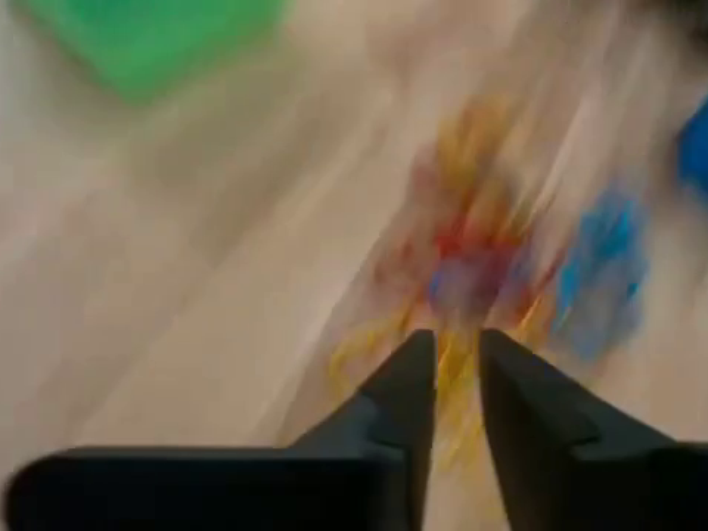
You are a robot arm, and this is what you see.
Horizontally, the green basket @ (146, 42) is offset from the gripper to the left.
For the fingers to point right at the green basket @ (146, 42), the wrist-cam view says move up.
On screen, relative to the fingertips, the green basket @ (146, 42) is higher.
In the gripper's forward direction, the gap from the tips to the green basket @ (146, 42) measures 15.4cm.
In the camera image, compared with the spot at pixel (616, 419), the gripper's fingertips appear higher.
